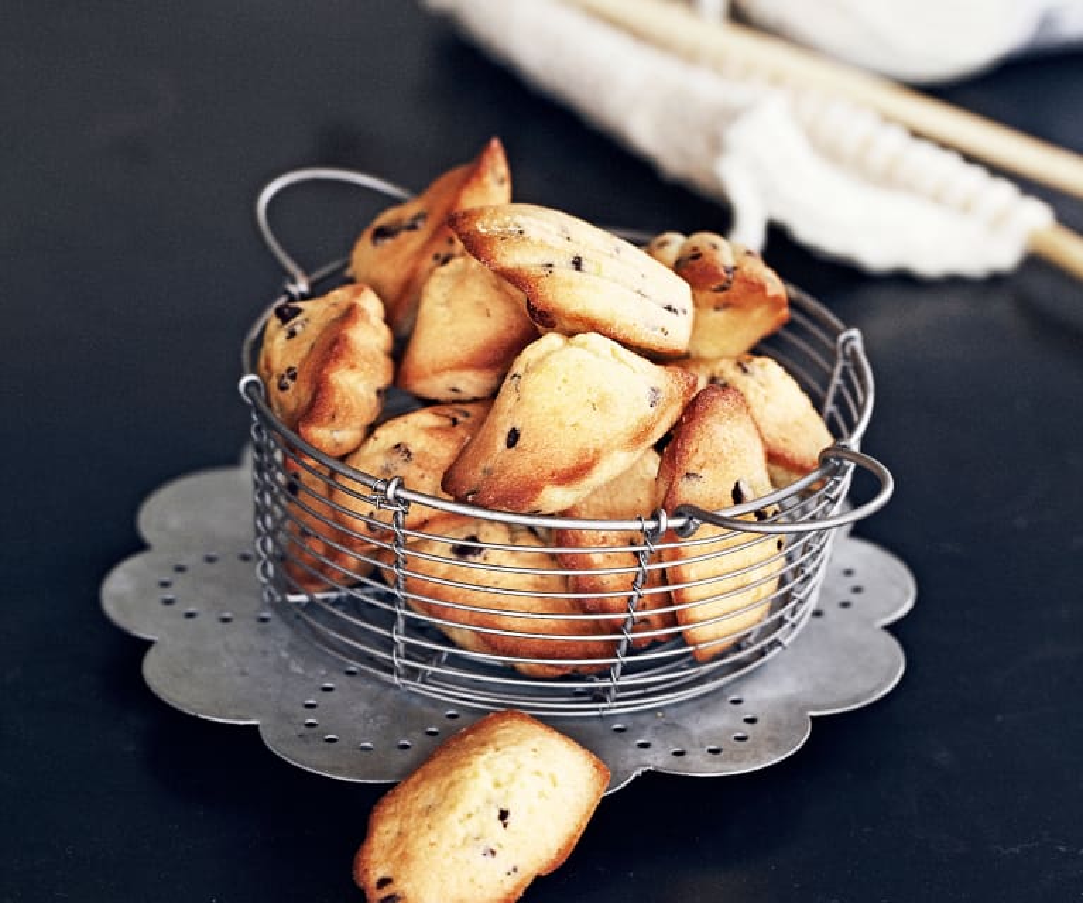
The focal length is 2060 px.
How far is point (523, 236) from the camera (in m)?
0.56
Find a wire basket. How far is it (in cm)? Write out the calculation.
Pixel: (523, 564)
Opposite edges: (257, 547), (878, 508)
Size in pixels = √((878 - 257)² + (547 - 508)²) = 622 px
Real size ≈ 17.5 cm
Distance from the camera = focal length · real size / size in pixels = 2060 · 17.5 / 622 = 58.0 cm
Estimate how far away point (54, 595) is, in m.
0.63
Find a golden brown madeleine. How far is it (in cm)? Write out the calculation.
Pixel: (729, 558)
Opposite edges: (715, 386), (720, 652)
Size in pixels = √((720 - 715)² + (652 - 386)²) = 266 px
Real size ≈ 7.3 cm
Distance from the camera = focal length · real size / size in pixels = 2060 · 7.3 / 266 = 56.5 cm
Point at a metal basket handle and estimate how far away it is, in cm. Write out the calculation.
Pixel: (777, 496)
Opposite edges: (675, 530), (890, 476)
Size in pixels = √((890 - 675)² + (530 - 476)²) = 222 px
Real size ≈ 5.8 cm
Distance from the camera = focal length · real size / size in pixels = 2060 · 5.8 / 222 = 53.8 cm
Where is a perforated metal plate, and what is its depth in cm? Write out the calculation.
Pixel: (401, 722)
Opposite edges: (113, 621), (881, 694)
Size in pixels = √((881 - 113)² + (694 - 621)²) = 771 px
Real size ≈ 22.6 cm
Distance from the camera = focal length · real size / size in pixels = 2060 · 22.6 / 771 = 60.4 cm
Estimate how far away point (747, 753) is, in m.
0.58
